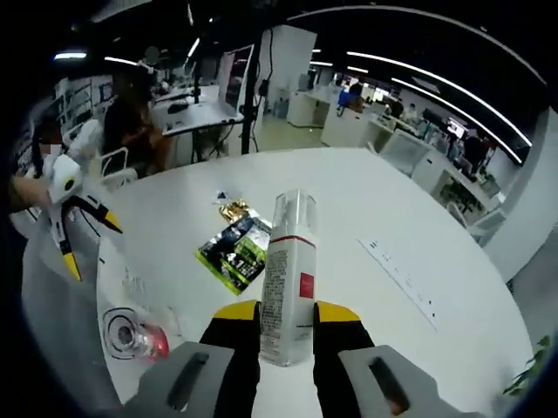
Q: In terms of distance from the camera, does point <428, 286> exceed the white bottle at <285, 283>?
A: yes
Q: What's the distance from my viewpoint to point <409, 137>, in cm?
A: It's about 121.9 centimeters away.
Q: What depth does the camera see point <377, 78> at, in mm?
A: Point <377, 78> sits about 3705 millimeters away.
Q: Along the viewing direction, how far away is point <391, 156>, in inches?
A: About 55.9 inches.
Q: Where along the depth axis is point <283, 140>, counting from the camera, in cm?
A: Point <283, 140> sits about 267.4 centimeters away.
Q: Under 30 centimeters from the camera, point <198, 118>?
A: no
